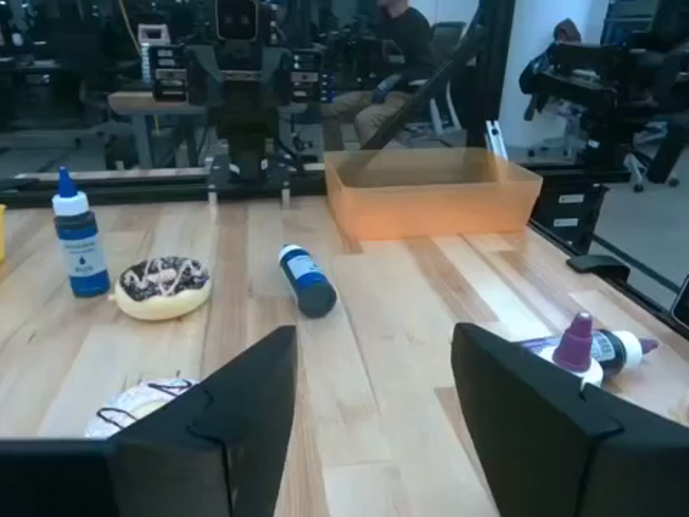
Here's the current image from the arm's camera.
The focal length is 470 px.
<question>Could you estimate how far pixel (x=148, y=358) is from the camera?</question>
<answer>0.357 m</answer>
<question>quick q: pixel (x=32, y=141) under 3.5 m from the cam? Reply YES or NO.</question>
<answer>NO</answer>
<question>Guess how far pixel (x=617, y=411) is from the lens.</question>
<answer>0.065 m</answer>
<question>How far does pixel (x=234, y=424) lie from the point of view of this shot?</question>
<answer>0.061 m</answer>
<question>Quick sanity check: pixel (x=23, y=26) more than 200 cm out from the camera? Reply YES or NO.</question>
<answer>YES</answer>
